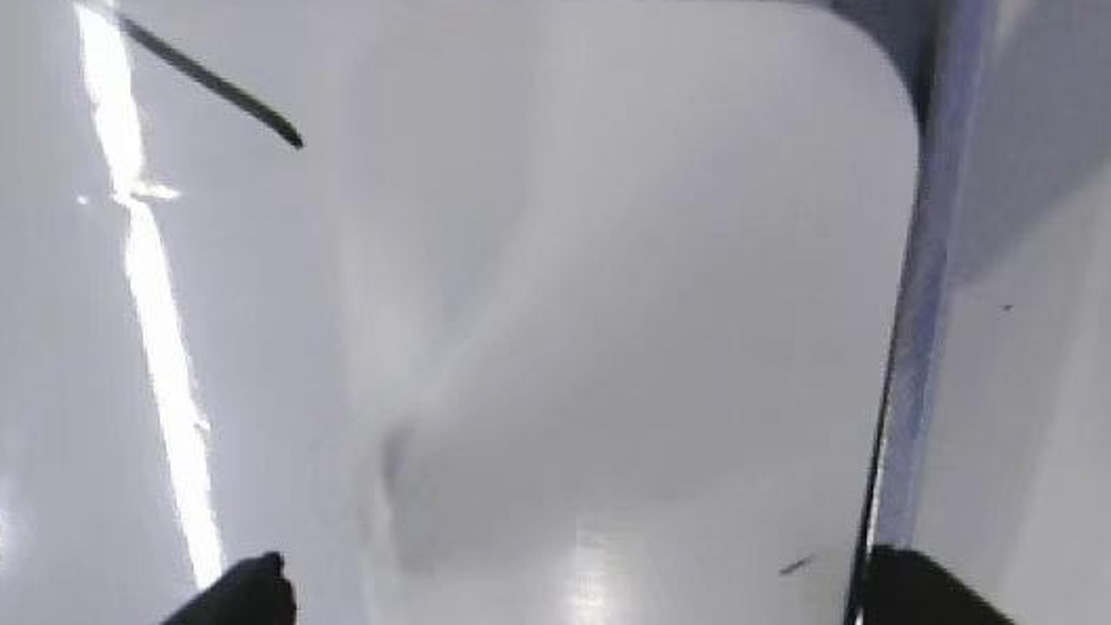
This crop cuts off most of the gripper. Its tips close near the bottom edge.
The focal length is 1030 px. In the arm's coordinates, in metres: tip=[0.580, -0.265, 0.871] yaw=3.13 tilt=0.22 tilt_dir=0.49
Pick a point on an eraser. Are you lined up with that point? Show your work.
Eraser: at (617, 419)
Where the gripper would land: (583, 573)
Error right in the picture ≈ 0.003 m
Error up in the picture ≈ 0.022 m
Picture right, in the arm's axes = (cos(yaw), sin(yaw)) = (cos(3.13), sin(3.13)) = (-1.000, 0.012)
Picture up, in the arm's axes = (-sin(yaw), cos(yaw)) = (-0.012, -1.000)
Move = error right × picture right + error up × picture up = 0.003 × (-1.000, 0.012) + 0.022 × (-0.012, -1.000) = (-0.003, -0.022) m
Goal = tip + move = (0.580, -0.265) + (-0.003, -0.022) = (0.577, -0.287) m
Distance to move = √((-0.003)² + (-0.022)²) = 0.022 m
Lined up (within 0.02 m)? 0.022 ≥ 0.02, so no
